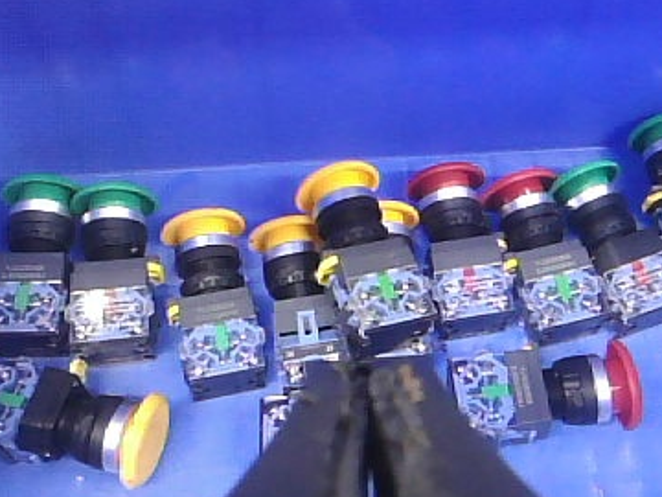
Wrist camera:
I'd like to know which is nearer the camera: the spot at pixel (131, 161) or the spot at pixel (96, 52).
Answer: The spot at pixel (96, 52).
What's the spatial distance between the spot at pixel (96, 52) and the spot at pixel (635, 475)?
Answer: About 11.3 inches.
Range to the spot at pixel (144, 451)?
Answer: About 14.4 inches.
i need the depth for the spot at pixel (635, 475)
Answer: About 15.0 inches.
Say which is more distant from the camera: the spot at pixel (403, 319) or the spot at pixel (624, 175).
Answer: The spot at pixel (624, 175).
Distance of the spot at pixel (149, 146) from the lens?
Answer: About 17.1 inches.
